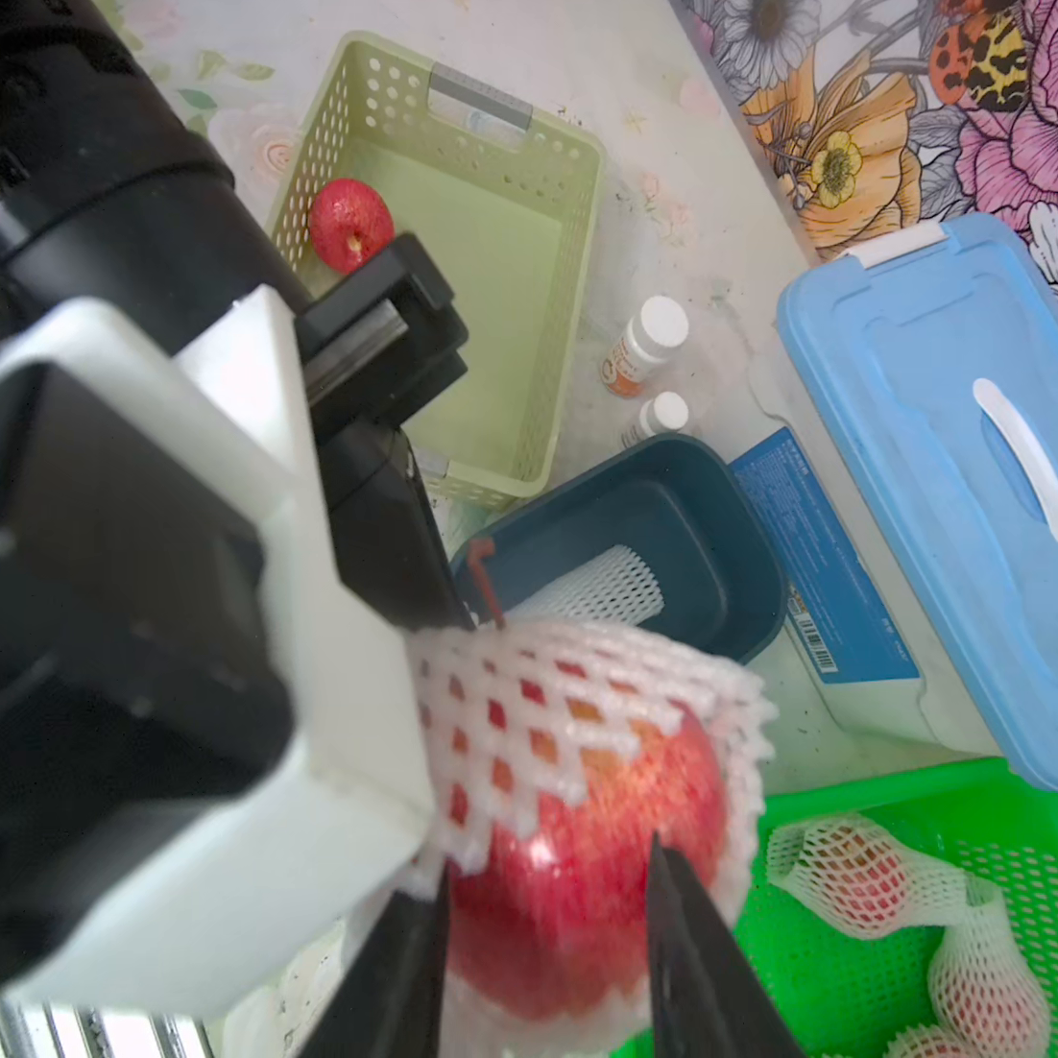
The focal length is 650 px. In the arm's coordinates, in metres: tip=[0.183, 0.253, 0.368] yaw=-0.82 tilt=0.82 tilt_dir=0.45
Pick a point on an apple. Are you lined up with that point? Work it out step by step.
Apple: at (590, 823)
Going straight down, the gripper lands at: (546, 873)
Offset right in the image ~ 0.008 m
Offset up in the image ~ 0.007 m
Image right, in the arm's axes = (cos(yaw), sin(yaw)) = (cos(-0.82), sin(-0.82)) = (0.682, -0.731)
Image up, in the arm's axes = (-sin(yaw), cos(yaw)) = (0.731, 0.682)
Move = offset right * image right + offset up * image up = 0.008 * (0.682, -0.731) + 0.007 * (0.731, 0.682) = (0.011, -0.001) m
Target = tip + move = (0.183, 0.253) + (0.011, -0.001) = (0.194, 0.252) m
Length of the move = sqrt(0.011**2 + (-0.001)**2) = 0.011 m
Lined up (within 0.02 m)? 0.011 < 0.02, so yes
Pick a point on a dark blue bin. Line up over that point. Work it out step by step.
Dark blue bin: at (750, 524)
Going straight down, the gripper lands at: (546, 873)
Offset right in the image ~ 0.256 m
Offset up in the image ~ 0.162 m
Image right, in the arm's axes = (cos(yaw), sin(yaw)) = (cos(-0.82), sin(-0.82)) = (0.682, -0.731)
Image up, in the arm's axes = (-sin(yaw), cos(yaw)) = (0.731, 0.682)
Move = offset right * image right + offset up * image up = 0.256 * (0.682, -0.731) + 0.162 * (0.731, 0.682) = (0.293, -0.077) m
Target = tip + move = (0.183, 0.253) + (0.293, -0.077) = (0.476, 0.176) m
Length of the move = sqrt(0.293**2 + (-0.077)**2) = 0.303 m
Lined up before moving (within 0.02 m)? 0.303 >= 0.02, so no
